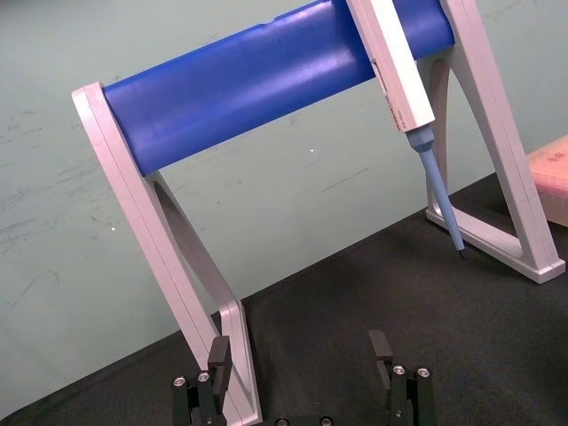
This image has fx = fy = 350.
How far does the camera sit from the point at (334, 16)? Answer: Roughly 10.4in
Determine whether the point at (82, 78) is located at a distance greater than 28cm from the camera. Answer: Yes
